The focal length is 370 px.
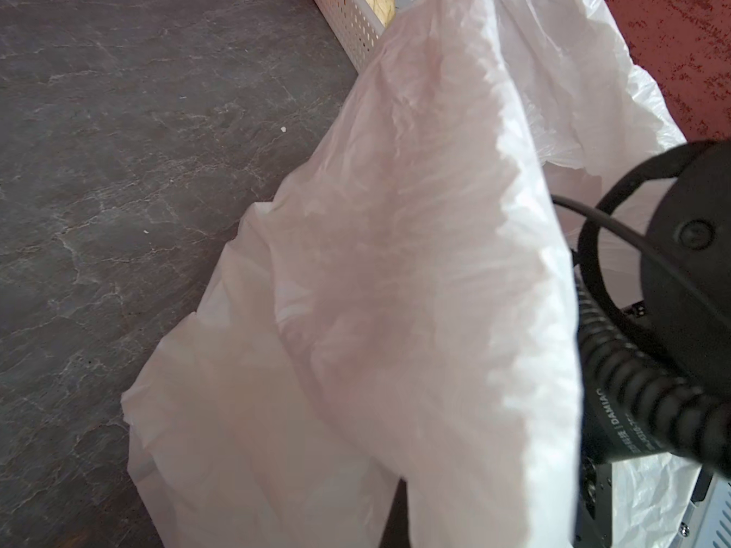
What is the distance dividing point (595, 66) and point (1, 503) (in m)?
0.37

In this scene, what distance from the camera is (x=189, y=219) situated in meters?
0.34

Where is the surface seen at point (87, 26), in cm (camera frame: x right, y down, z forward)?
(-28.3, -24.2, 43.2)

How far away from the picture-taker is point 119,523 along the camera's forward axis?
0.23 m

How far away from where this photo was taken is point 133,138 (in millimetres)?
368

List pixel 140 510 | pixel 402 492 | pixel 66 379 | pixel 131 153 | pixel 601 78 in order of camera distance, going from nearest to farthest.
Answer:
pixel 402 492
pixel 601 78
pixel 140 510
pixel 66 379
pixel 131 153

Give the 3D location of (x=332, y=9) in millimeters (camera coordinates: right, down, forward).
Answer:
(-41, -333, 505)

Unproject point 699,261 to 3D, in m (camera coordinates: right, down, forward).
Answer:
(0.072, -0.002, 0.069)

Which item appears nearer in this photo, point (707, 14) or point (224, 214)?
point (224, 214)

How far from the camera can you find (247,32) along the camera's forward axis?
0.49 metres

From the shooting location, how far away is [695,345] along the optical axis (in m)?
0.07

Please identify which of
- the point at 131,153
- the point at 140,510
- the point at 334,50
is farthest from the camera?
the point at 334,50

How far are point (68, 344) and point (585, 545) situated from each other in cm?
31.3

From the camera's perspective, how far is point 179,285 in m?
0.31

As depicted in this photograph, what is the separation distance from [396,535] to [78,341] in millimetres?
280

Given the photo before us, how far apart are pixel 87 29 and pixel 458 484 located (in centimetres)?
54.5

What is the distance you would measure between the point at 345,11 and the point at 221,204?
290 mm

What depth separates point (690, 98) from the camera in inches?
18.81

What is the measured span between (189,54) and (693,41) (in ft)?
2.17

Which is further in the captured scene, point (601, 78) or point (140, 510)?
point (140, 510)

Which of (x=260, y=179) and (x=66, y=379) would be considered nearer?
(x=66, y=379)

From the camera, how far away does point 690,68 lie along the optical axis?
0.47 meters

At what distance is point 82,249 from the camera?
12.05 inches
